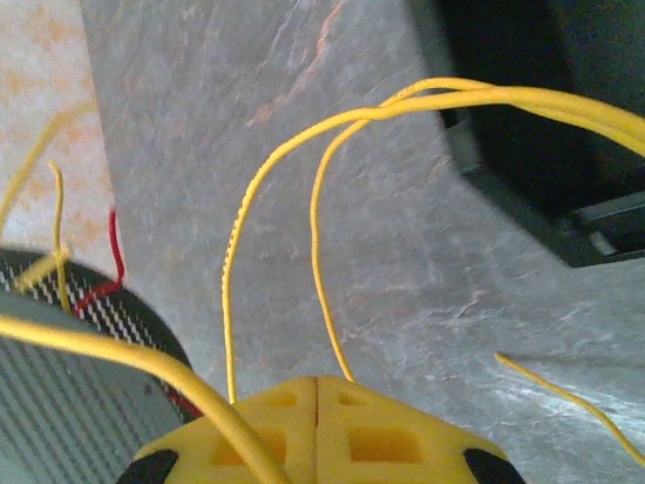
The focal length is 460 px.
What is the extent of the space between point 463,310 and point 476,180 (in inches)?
4.65

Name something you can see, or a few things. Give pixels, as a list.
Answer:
- cables (269,162)

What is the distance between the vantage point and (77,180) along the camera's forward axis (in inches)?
25.87

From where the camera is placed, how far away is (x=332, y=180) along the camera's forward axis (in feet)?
0.93

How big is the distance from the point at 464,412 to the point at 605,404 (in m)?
0.07

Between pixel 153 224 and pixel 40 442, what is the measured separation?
1.272 feet

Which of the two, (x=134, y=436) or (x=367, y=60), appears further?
(x=367, y=60)

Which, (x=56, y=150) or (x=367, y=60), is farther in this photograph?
(x=56, y=150)

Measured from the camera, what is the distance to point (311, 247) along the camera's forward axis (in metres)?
0.31

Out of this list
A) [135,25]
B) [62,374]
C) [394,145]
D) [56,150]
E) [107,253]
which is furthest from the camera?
[107,253]

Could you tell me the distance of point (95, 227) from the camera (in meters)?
0.68

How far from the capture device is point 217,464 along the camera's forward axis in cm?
6.3

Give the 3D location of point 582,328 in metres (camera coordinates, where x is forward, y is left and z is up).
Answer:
(0.188, -0.106, -0.035)

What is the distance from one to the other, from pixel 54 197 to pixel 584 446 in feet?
2.22

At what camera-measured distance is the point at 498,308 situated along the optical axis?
0.21 meters

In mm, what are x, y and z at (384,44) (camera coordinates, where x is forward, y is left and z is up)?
(231, -32, 101)

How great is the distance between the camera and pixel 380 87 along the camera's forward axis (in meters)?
0.24

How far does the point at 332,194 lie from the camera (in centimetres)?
28.5
